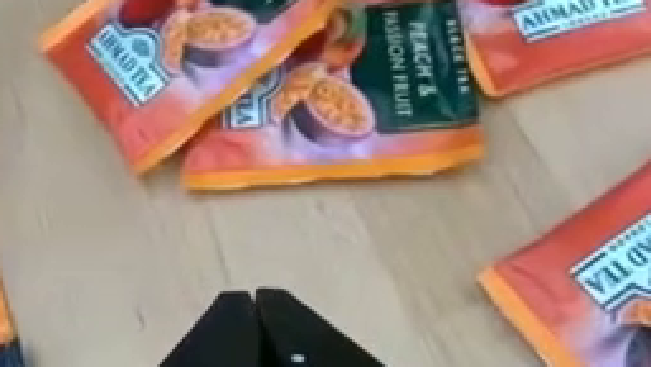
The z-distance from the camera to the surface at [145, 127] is 215 millimetres.
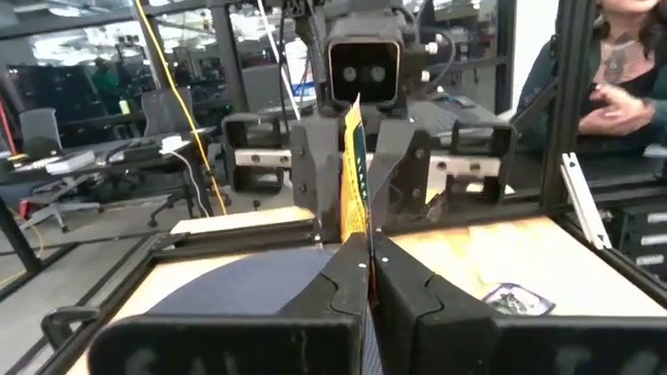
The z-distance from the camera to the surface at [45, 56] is 3375 millimetres.
